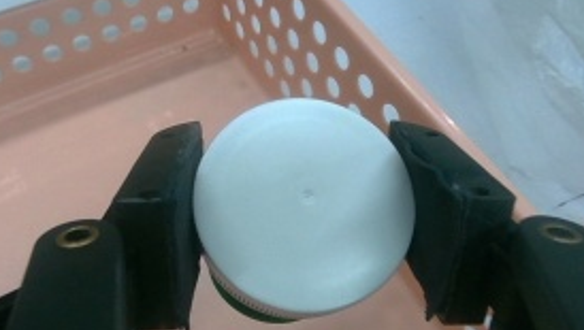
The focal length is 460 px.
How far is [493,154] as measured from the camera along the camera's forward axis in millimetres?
244

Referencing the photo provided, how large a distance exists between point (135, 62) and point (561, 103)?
230 mm

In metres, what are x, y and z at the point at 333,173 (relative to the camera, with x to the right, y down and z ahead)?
(0.008, 0.002, 0.088)

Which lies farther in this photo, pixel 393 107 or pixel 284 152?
pixel 393 107

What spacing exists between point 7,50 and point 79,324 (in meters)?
0.202

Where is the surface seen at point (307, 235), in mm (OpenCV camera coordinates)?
(3, 13, 86)

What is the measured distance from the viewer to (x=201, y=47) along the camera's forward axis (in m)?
0.261

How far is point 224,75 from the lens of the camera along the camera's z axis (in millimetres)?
253

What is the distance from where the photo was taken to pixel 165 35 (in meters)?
0.252

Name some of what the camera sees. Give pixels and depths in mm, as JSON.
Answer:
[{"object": "basket", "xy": [11, 126], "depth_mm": 224}, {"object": "white-capped jar", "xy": [303, 209], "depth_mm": 87}]

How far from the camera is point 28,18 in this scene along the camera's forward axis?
0.207m

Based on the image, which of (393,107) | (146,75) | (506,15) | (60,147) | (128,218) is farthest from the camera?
(506,15)

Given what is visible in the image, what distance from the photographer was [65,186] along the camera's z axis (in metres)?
0.212

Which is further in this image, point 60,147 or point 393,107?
point 60,147

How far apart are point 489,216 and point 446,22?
0.811 feet

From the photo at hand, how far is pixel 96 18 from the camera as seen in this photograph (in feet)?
0.736

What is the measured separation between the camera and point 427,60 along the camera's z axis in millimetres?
273

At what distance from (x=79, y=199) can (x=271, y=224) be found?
155 mm
